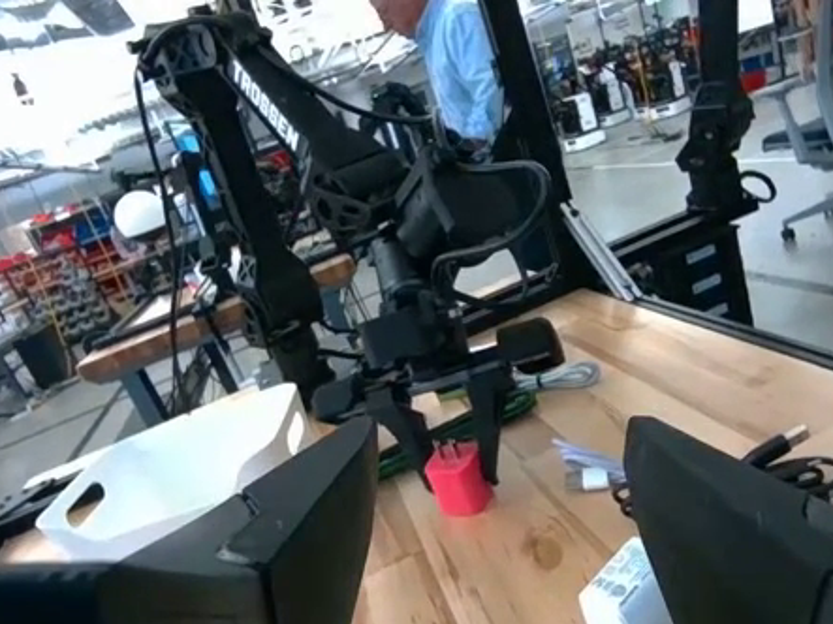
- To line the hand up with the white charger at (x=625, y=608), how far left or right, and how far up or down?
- Right by 2.4 inches and down by 5.7 inches
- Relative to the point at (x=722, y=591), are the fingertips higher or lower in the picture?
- Higher
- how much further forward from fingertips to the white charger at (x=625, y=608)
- 4.5 inches
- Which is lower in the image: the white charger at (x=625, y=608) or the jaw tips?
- The white charger at (x=625, y=608)
